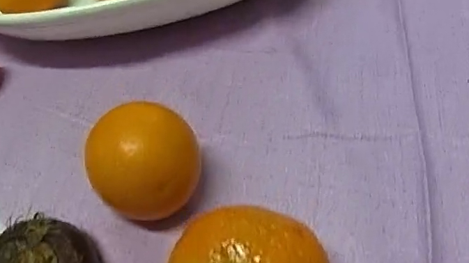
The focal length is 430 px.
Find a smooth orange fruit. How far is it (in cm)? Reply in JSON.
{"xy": [141, 161], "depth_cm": 11.9}
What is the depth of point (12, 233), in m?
0.117
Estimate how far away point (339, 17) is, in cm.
19.9
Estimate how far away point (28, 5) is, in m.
0.183
